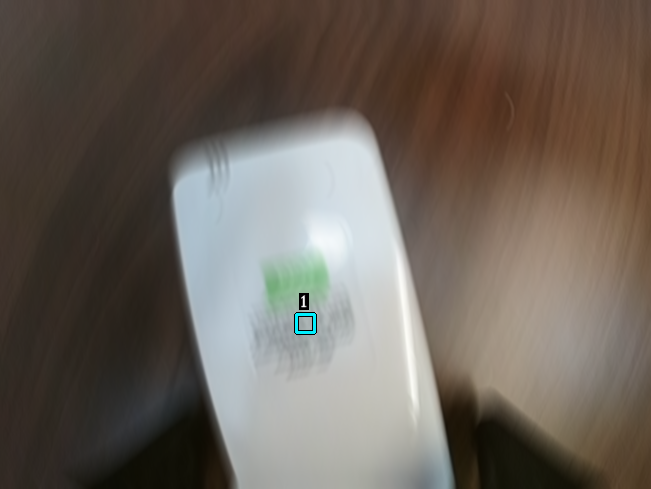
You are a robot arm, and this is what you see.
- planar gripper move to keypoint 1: 0.3 inches left, 1.3 inches up.
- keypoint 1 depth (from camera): 3.3 inches.
